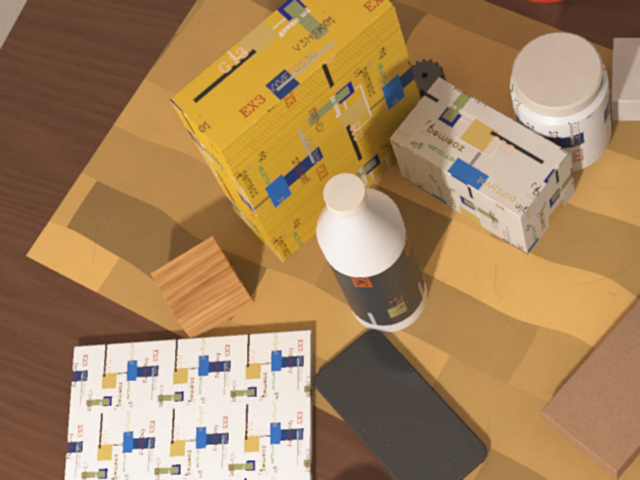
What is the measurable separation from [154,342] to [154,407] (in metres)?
0.057

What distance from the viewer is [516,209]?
1.191 metres

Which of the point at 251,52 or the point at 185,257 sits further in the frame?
the point at 185,257

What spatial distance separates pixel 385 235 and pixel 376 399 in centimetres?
16.4

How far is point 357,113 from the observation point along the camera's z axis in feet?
3.960

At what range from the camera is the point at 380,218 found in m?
1.114

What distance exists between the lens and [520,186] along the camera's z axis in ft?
3.931

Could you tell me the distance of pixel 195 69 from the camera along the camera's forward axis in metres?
1.391

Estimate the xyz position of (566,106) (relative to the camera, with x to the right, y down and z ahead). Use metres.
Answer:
(0.189, -0.103, 1.178)

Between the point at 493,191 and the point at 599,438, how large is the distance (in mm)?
207

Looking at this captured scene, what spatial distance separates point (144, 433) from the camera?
49.04 inches

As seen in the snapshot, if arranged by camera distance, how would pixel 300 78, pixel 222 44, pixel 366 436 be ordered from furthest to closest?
pixel 222 44 > pixel 366 436 > pixel 300 78

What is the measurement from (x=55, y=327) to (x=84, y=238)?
0.276 ft

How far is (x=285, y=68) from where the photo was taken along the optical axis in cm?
112.8

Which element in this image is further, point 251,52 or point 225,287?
point 225,287

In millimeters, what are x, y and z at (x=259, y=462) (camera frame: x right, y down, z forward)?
(-48, 176, 1216)

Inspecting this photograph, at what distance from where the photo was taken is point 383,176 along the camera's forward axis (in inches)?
51.52
